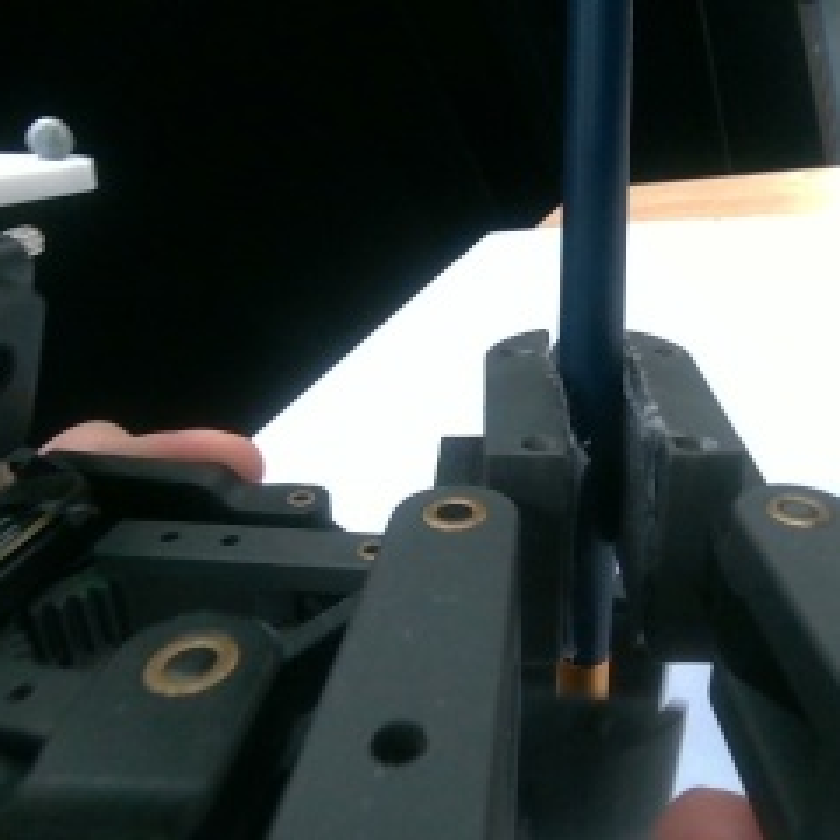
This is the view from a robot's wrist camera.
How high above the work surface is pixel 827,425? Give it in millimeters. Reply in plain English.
Its height is 0 mm.
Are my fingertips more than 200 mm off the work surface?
No.
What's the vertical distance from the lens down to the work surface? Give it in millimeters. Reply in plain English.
It's 204 mm up.
